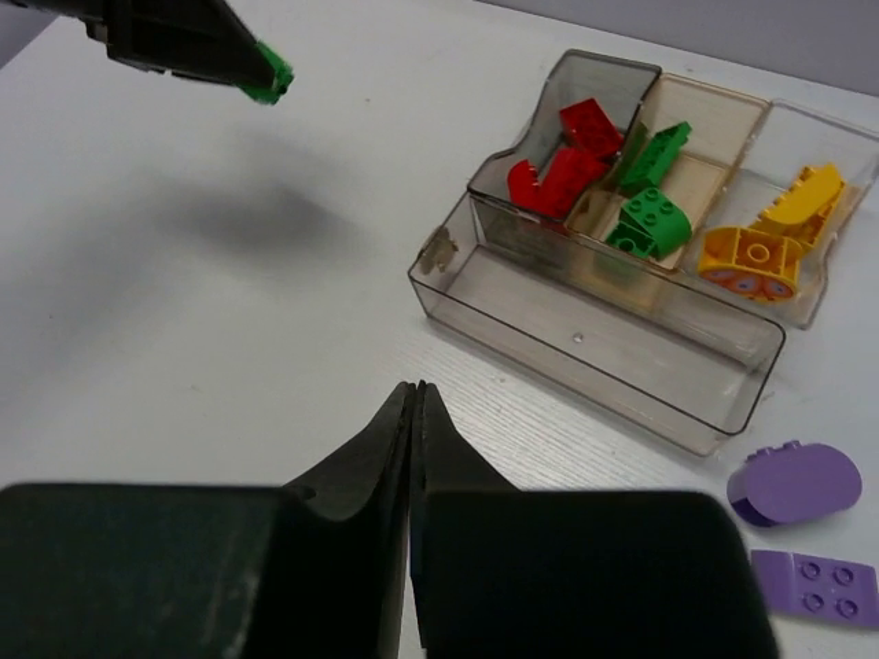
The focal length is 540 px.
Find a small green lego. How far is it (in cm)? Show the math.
Position in the image: (651, 213)
Edges: (645, 232), (674, 205)
Apparent size = sqrt((674 - 645)^2 + (232 - 205)^2) = 40 px
Physical size: about 3.0 cm
Distance = focal length * physical size / apparent size = 540 * 3.0 / 40 = 40.5 cm
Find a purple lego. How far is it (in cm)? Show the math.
Position in the image: (804, 586)
Edges: (811, 616), (819, 558)
Apparent size = sqrt((819 - 811)^2 + (616 - 558)^2) = 59 px
Physical size: about 3.1 cm
Distance = focal length * physical size / apparent size = 540 * 3.1 / 59 = 28.4 cm
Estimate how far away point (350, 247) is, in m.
0.467
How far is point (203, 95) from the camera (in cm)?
58.9
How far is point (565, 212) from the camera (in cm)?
38.8
